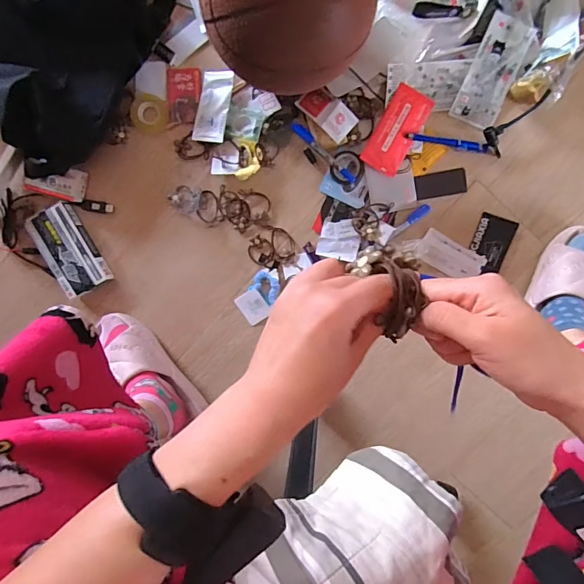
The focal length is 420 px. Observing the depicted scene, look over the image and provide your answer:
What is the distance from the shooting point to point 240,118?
0.676 metres

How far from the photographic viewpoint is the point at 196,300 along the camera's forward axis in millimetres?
730

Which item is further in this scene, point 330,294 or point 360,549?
point 360,549

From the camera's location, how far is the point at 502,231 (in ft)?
2.282

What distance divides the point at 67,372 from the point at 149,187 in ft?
1.174

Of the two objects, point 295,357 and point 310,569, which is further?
point 310,569

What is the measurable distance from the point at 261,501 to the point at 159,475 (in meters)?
0.073

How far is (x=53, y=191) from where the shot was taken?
674mm

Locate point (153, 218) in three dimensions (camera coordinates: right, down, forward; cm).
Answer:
(-23.4, -12.5, 70.8)

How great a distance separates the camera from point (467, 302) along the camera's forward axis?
26.6 cm

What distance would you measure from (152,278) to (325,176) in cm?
34.1

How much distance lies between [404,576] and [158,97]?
722 millimetres

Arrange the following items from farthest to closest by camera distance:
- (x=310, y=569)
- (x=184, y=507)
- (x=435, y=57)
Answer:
1. (x=435, y=57)
2. (x=310, y=569)
3. (x=184, y=507)

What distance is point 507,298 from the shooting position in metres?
0.250

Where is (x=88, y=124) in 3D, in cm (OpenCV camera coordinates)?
(-32.0, -26.4, 65.8)

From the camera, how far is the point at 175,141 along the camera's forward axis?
68.7cm

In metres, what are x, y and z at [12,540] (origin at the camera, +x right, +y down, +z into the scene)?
(-0.170, 0.151, 0.254)

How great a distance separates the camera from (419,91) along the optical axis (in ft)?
2.195

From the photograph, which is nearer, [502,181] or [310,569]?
[310,569]

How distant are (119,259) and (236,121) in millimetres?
303

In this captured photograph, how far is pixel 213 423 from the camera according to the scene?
0.834 ft

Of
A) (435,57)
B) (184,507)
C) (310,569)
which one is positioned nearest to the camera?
(184,507)

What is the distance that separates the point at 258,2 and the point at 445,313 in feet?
1.381
